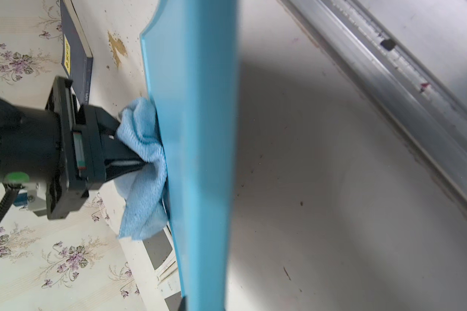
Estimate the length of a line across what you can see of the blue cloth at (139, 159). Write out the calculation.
True size ≈ 12.8 cm
Endpoints: (139, 98), (141, 239)
Size in the image = √((141 − 139)² + (239 − 98)²) = 141 px
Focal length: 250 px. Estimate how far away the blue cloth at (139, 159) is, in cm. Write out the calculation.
Distance = focal length × true size / size in the image = 250 × 12.8 / 141 = 22.7 cm
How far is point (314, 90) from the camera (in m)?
0.136
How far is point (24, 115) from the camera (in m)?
0.176
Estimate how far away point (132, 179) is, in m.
0.244
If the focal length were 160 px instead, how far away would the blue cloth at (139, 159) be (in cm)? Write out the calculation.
Distance = focal length × true size / size in the image = 160 × 12.8 / 141 = 14.5 cm
